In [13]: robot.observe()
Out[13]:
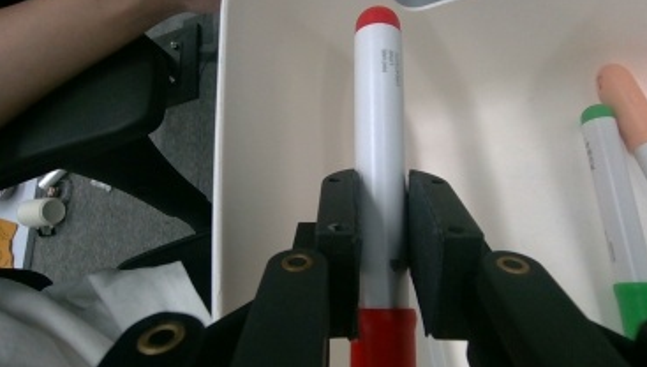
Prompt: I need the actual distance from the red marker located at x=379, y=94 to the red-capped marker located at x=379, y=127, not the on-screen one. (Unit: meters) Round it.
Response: Around 0.01 meters, point to point.

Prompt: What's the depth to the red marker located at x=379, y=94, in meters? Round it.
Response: Roughly 0.11 meters from the viewpoint.

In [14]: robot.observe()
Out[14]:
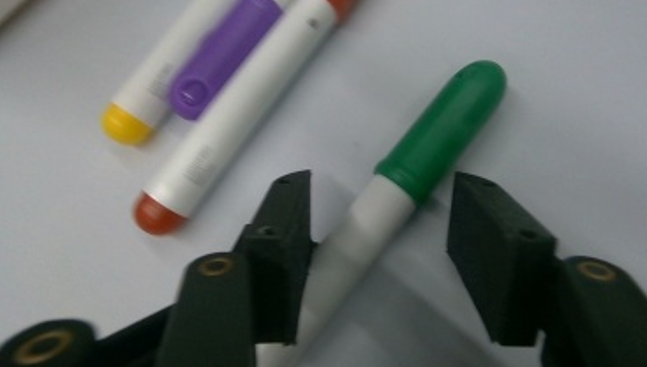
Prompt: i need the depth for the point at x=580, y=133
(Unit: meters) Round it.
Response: 0.11 meters from the camera.

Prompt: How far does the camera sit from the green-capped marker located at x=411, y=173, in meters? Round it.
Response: Roughly 0.11 meters from the viewpoint.

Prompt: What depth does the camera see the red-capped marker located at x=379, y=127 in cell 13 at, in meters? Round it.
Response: Approximately 0.10 meters.

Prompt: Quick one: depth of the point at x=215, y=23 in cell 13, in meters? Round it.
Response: Roughly 1.33 meters.

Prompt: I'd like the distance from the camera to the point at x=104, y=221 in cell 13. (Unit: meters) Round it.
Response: Looks like 1.19 meters.

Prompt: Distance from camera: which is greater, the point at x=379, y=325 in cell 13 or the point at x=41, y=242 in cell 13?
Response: My answer is the point at x=41, y=242 in cell 13.

